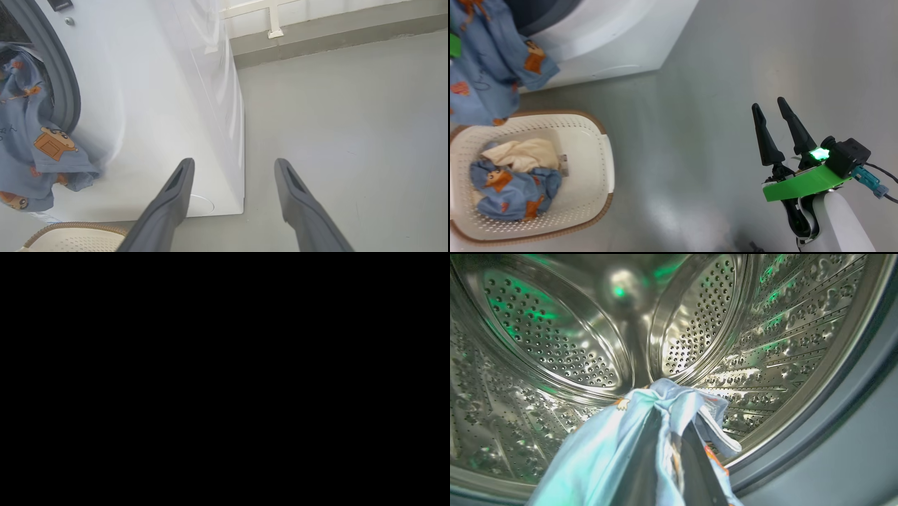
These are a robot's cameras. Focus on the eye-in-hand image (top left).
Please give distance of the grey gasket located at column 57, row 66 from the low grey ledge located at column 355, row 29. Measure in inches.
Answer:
Roughly 39.8 inches
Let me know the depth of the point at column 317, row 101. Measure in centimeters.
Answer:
Roughly 66.7 centimeters
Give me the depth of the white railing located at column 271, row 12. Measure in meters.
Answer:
Roughly 0.870 meters
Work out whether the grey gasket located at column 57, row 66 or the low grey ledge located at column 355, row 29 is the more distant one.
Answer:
The low grey ledge
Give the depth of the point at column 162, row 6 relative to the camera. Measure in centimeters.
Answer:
Roughly 18.3 centimeters
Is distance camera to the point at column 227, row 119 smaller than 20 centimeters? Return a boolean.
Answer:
False
